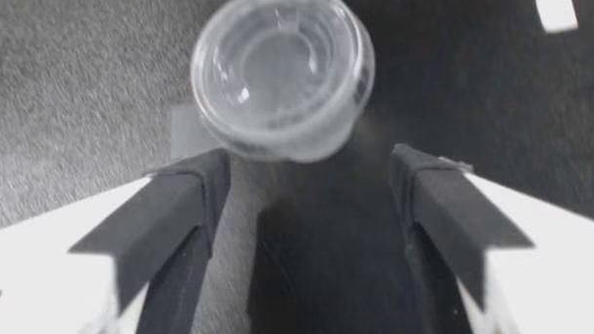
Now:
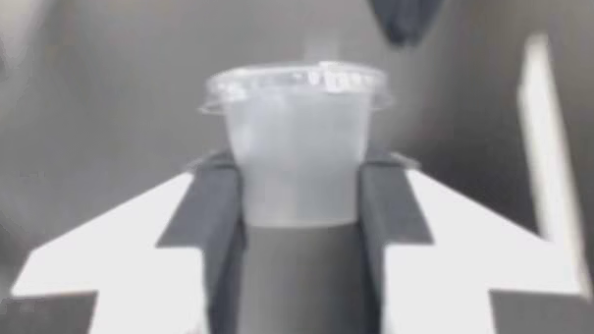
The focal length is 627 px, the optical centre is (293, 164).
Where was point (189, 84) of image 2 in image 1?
out of view
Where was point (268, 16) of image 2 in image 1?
out of view
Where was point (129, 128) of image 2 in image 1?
out of view
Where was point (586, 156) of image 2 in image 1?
out of view
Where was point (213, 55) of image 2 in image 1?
out of view
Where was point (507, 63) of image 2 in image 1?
out of view
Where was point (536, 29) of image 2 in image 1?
out of view
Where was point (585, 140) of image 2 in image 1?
out of view
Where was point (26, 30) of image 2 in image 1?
out of view
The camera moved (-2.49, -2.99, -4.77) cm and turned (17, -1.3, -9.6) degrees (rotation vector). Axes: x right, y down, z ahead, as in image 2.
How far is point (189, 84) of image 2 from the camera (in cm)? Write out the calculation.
In image 1: out of view, so can't triangulate
Depth ≈ 34.2 cm
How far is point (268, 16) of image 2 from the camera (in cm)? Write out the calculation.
In image 1: out of view, so can't triangulate
Depth ≈ 36.3 cm
